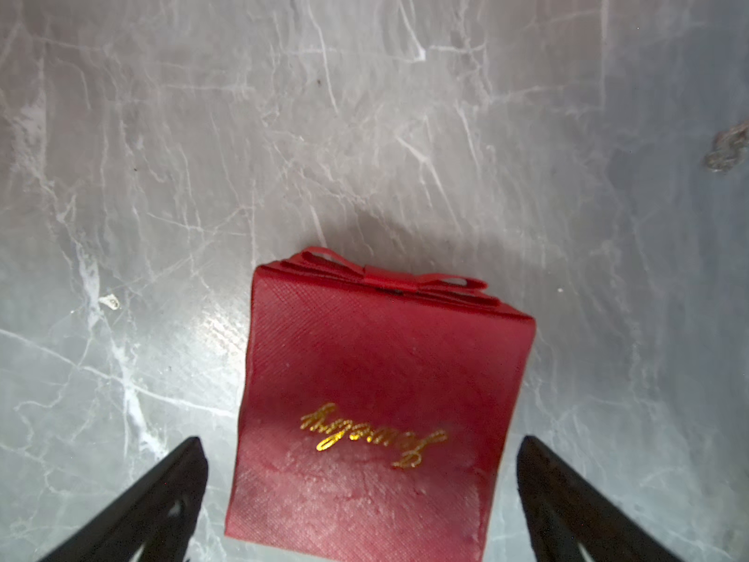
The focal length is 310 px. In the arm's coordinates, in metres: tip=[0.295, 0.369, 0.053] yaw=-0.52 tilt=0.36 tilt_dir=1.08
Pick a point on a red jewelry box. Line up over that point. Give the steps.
Red jewelry box: at (377, 388)
Spot straight below the gripper: (362, 449)
Error right in the picture ≈ 0.004 m
Error up in the picture ≈ 0.019 m
Picture right, in the arm's axes = (cos(yaw), sin(yaw)) = (cos(-0.52), sin(-0.52)) = (0.868, -0.497)
Picture up, in the arm's axes = (-sin(yaw), cos(yaw)) = (0.497, 0.868)
Move = error right × picture right + error up × picture up = 0.004 × (0.868, -0.497) + 0.019 × (0.497, 0.868) = (0.013, 0.015) m
Target = tip + move = (0.295, 0.369) + (0.013, 0.015) = (0.308, 0.384) m
Distance to move = √(0.013² + 0.015²) = 0.01985 m
Lined up already (within 0.02 m)? 0.01985 < 0.02, so yes
